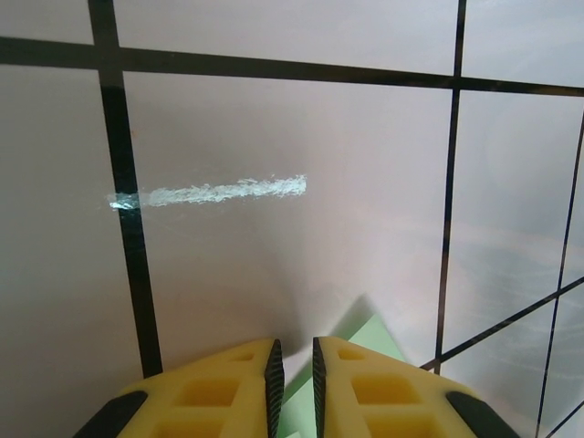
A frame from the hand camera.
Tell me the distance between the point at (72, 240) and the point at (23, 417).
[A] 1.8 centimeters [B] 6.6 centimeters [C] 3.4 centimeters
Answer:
C
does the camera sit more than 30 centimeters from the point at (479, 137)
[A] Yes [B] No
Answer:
B
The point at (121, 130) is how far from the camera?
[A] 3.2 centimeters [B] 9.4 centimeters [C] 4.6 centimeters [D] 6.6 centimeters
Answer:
D
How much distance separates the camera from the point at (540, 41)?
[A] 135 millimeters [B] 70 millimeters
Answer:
A
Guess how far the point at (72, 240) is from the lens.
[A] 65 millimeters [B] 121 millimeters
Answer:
A
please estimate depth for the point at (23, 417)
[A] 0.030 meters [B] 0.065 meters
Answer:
B
